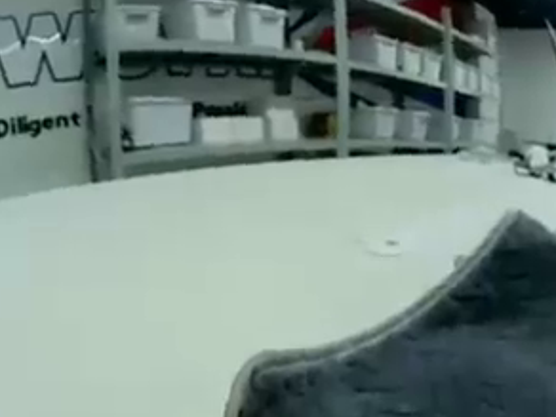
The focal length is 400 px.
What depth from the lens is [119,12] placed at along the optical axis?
2.056 m

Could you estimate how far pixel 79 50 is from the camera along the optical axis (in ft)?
7.811

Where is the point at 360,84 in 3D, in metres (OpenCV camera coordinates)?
(0.905, -1.327, 4.138)

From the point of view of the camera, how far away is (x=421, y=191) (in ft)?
2.328

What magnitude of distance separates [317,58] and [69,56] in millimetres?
1686

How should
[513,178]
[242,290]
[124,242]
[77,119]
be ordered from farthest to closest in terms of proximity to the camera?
[77,119] > [513,178] > [124,242] > [242,290]

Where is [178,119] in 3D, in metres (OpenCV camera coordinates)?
(-0.641, -0.599, 2.563)

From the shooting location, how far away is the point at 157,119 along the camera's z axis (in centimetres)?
246.2

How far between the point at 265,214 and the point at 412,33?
4.027 metres

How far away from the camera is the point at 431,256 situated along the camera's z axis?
0.370 m

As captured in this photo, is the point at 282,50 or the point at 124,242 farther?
the point at 282,50

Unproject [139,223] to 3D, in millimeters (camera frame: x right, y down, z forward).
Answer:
(-165, 17, 466)

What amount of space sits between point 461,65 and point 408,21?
94.2 cm

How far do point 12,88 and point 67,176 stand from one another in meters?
0.744

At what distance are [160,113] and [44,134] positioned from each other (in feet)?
2.669

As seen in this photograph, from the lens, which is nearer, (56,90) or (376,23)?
(56,90)

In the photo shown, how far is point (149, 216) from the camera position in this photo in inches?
19.62

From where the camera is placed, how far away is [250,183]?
2.398 feet

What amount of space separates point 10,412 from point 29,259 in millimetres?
233

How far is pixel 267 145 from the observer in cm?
289.9

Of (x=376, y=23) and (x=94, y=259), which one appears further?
(x=376, y=23)

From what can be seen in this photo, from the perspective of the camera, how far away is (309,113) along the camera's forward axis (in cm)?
377.0

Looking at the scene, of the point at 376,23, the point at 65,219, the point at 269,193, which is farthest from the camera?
the point at 376,23
